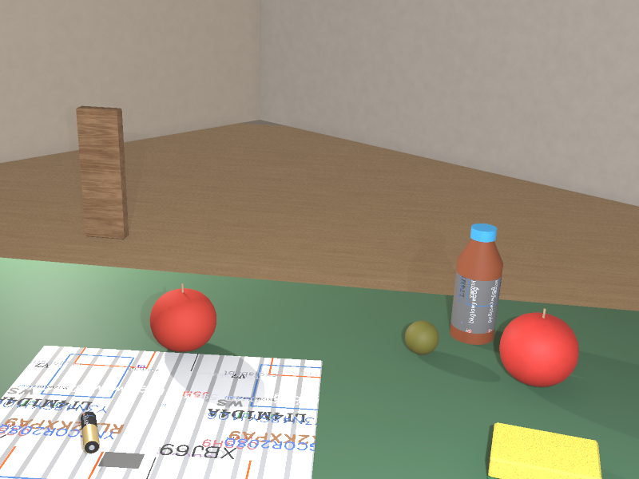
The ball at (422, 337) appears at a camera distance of 87 cm.
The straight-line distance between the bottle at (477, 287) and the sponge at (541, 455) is 26 cm.
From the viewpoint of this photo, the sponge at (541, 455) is 67 cm away.
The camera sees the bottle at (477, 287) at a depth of 90 cm.
